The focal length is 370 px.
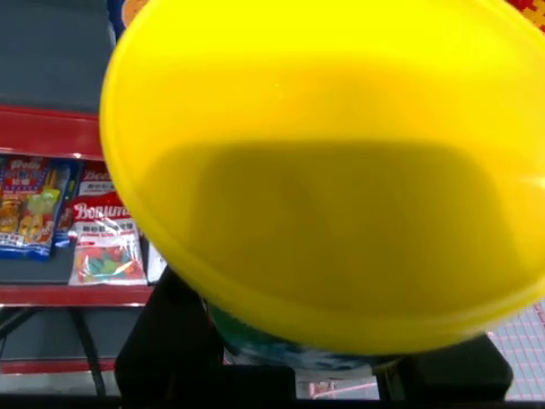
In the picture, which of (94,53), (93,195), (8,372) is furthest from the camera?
(8,372)

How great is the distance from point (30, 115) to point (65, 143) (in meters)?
0.04

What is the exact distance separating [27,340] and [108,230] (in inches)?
20.19

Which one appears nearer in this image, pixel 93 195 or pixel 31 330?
pixel 93 195

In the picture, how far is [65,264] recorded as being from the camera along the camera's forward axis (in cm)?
63.2

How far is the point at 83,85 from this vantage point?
1.061 ft

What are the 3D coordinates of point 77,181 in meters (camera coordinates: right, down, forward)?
(-0.378, -0.045, 0.709)

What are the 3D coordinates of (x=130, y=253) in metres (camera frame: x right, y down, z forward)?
(-0.254, 0.088, 0.654)

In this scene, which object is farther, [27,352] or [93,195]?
[27,352]

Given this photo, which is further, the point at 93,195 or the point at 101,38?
the point at 93,195

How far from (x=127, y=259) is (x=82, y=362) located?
1.507ft

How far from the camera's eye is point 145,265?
661 millimetres

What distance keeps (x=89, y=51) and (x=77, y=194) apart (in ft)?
1.38

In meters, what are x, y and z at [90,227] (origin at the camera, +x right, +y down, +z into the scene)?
(-0.323, 0.042, 0.647)

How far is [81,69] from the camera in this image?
0.33 m

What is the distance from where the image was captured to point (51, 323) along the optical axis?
0.94 metres

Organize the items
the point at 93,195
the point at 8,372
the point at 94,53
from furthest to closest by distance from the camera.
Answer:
the point at 8,372, the point at 93,195, the point at 94,53

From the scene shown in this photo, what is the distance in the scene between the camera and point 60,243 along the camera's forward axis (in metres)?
0.64

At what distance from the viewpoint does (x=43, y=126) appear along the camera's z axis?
1.040 ft

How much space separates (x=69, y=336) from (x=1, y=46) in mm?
826

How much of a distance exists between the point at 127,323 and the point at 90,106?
0.81 m

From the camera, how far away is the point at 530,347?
0.77 metres

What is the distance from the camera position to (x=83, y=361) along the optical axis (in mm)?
919
